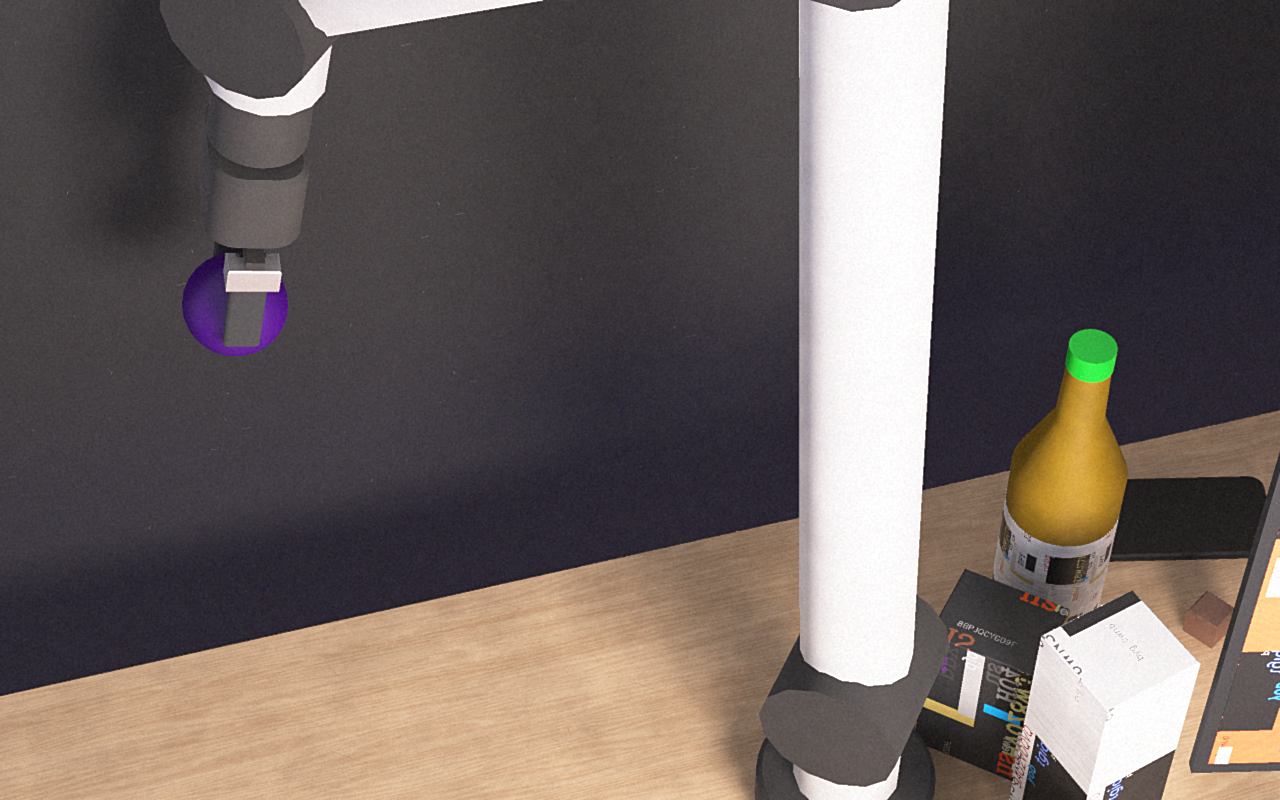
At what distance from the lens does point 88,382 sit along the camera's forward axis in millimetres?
1713

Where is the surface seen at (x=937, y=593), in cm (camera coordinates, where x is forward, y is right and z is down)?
(173.5, 21.7, 14.1)

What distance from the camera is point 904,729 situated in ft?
4.84

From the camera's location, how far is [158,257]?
1.65 m

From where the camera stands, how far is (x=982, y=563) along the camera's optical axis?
1754 millimetres

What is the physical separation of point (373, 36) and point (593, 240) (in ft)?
0.87

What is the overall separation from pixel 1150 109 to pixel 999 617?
466 mm

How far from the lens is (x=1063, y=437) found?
1528mm

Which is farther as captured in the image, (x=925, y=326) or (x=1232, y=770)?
(x=1232, y=770)

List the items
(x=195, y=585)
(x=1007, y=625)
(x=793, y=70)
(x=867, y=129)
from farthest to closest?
(x=195, y=585)
(x=793, y=70)
(x=1007, y=625)
(x=867, y=129)

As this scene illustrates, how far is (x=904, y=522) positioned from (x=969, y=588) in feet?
0.77

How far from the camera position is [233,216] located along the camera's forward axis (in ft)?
4.61

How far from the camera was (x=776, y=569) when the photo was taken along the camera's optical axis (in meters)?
1.75

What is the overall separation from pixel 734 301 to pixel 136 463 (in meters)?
0.47

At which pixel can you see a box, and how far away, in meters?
[986,672], 1.556 meters

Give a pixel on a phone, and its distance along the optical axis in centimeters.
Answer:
[1188, 518], 177.1 centimeters

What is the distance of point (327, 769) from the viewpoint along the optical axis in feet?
5.36

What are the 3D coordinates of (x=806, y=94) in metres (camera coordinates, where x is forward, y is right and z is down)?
(1.155, 0.081, -0.148)

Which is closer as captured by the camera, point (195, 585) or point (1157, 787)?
point (1157, 787)
